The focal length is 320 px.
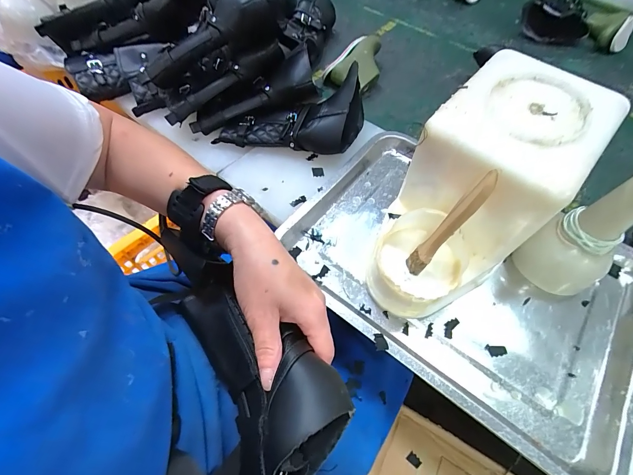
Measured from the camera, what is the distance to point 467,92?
0.293m

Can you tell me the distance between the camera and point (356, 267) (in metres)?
0.379

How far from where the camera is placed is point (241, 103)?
0.469 meters

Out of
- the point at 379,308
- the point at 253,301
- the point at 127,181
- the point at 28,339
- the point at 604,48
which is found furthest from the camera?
the point at 604,48

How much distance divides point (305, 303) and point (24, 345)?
0.154 m

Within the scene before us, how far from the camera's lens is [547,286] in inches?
14.69

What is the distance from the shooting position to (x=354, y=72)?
465 mm

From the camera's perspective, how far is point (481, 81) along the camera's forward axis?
301 mm

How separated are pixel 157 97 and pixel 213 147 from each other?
12.4cm

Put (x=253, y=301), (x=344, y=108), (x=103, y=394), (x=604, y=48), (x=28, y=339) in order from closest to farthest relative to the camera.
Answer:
(x=28, y=339) → (x=103, y=394) → (x=253, y=301) → (x=344, y=108) → (x=604, y=48)

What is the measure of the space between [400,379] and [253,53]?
1.632 feet

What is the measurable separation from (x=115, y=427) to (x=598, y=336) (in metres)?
0.454

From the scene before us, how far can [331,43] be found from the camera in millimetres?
760

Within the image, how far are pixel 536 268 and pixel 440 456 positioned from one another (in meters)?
0.262

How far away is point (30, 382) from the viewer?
139 millimetres

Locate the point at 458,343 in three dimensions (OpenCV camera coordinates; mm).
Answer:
(152, 114, 341)

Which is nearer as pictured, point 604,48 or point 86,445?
point 86,445

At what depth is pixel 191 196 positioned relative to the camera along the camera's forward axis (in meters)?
0.264

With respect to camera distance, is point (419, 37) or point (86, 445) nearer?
point (86, 445)

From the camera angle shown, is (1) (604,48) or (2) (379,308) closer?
(2) (379,308)

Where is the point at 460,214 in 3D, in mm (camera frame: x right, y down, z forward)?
(124, -20, 272)

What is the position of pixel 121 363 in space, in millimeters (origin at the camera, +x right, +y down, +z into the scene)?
(-120, 78, 195)

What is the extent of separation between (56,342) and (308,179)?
1.143 feet
